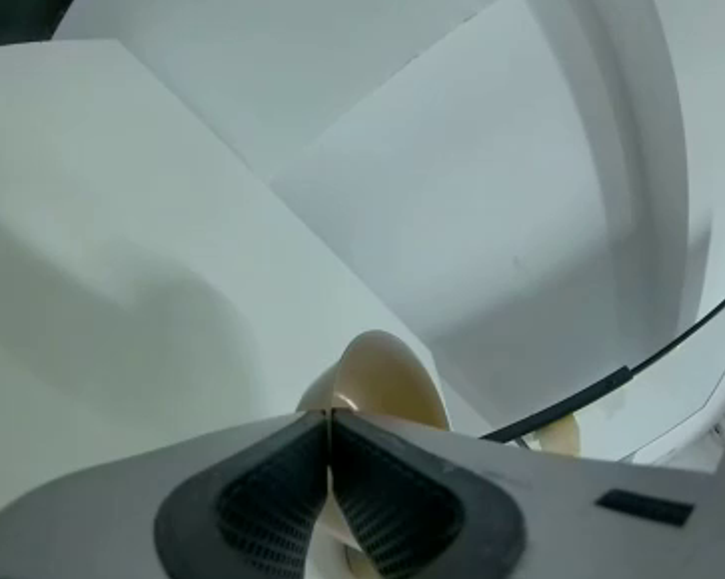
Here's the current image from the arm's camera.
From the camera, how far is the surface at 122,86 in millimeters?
212 mm from the camera.
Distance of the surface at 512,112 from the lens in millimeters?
Somewhere near 520 mm.
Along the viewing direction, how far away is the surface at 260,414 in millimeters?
I'd estimate 204 mm.
